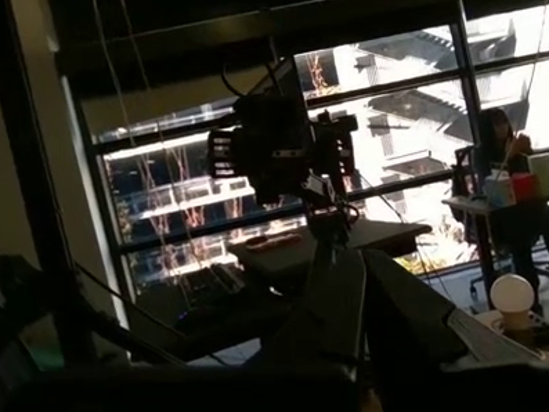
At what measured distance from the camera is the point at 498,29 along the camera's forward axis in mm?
3624

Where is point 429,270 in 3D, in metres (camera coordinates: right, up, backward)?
(1.291, -0.535, -3.623)

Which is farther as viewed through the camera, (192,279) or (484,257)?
(484,257)

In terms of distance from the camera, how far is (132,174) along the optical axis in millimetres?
3874

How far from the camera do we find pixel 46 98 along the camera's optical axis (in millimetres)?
3588

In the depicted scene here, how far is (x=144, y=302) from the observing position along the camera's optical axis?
4.477 ft

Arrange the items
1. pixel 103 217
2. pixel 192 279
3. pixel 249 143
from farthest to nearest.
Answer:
1. pixel 103 217
2. pixel 192 279
3. pixel 249 143

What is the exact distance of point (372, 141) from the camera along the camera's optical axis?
3703mm

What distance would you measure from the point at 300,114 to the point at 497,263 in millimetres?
2565

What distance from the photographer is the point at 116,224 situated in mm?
3913

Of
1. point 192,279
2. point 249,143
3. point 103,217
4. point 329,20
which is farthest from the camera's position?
point 103,217

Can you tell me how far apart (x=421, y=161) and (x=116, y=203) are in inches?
101.58

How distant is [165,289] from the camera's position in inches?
56.35

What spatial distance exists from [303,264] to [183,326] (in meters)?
0.307

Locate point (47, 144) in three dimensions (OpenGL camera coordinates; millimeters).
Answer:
(-1714, 475, -3608)

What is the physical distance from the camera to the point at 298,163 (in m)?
0.553

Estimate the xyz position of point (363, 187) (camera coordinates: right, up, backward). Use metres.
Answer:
(0.755, 0.159, -3.733)

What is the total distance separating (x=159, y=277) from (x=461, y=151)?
2677mm

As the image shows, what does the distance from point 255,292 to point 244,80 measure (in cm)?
287.3

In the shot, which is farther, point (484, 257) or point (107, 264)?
point (107, 264)

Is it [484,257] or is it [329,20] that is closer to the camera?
[484,257]

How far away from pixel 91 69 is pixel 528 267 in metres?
3.588

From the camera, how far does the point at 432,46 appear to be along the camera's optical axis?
362.8 centimetres
